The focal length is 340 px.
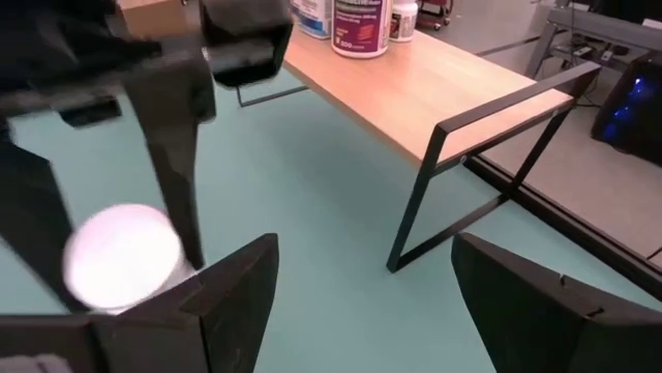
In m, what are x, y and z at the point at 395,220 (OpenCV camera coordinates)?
(0.074, 0.037, 0.390)

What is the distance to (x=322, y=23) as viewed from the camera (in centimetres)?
39.6

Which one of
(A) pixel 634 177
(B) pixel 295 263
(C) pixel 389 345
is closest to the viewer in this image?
(C) pixel 389 345

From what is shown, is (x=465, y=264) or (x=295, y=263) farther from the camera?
(x=295, y=263)

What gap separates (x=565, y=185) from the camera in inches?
72.50

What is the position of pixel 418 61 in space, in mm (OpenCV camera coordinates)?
(95, -140, 368)

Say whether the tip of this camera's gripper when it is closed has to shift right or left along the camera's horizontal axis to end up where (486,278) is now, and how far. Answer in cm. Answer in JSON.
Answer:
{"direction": "right", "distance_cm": 2.9}

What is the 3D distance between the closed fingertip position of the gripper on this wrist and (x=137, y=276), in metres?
0.083

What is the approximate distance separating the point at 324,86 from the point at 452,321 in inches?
9.82

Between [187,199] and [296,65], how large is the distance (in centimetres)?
25.9

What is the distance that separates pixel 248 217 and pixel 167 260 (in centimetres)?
26.6

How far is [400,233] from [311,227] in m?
0.117

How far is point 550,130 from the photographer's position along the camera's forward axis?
0.347 m

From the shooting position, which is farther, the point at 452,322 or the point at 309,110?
the point at 309,110

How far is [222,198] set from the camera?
40.9 centimetres

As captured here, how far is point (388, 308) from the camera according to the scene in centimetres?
31.1

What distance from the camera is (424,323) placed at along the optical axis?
30.1 centimetres

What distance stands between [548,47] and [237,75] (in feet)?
10.097

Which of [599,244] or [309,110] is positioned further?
[309,110]

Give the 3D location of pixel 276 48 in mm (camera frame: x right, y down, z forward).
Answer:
(-27, -68, 161)

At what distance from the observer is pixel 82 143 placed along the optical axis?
472 millimetres

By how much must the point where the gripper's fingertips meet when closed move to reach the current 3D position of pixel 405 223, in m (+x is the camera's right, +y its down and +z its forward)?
(0.052, 0.011, 0.175)

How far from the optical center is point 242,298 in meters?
0.075

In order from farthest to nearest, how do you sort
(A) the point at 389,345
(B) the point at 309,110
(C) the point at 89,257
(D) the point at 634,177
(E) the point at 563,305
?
(D) the point at 634,177
(B) the point at 309,110
(A) the point at 389,345
(C) the point at 89,257
(E) the point at 563,305

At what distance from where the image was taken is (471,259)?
0.093 metres

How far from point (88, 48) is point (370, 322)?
0.278m

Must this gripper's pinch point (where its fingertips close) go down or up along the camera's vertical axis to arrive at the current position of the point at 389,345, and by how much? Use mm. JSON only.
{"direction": "down", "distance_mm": 117}
